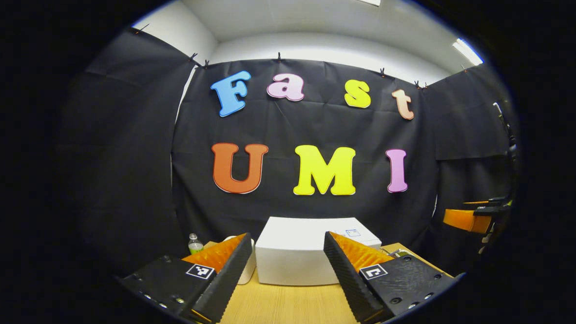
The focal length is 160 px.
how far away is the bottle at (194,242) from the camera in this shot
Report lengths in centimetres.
about 40.7 centimetres
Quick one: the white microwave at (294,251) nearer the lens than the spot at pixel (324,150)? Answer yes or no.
yes
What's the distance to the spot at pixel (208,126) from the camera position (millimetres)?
about 781 millimetres
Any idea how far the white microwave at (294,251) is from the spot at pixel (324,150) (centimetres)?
about 59.3 centimetres
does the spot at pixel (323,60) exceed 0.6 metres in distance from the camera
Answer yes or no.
yes
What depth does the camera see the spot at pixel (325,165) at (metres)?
about 0.797 metres
